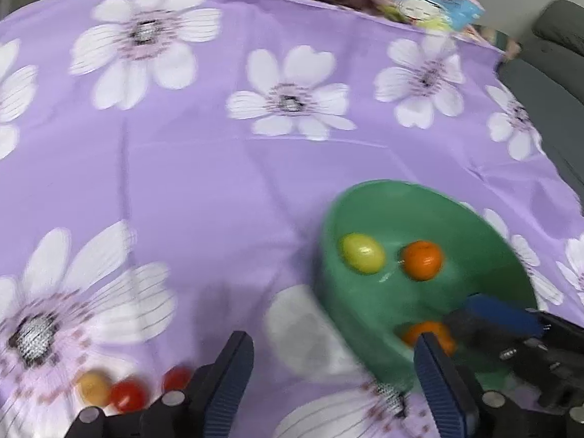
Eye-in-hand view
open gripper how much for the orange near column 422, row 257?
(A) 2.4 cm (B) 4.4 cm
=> B
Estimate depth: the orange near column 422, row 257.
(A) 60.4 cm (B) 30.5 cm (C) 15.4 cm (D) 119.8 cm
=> B
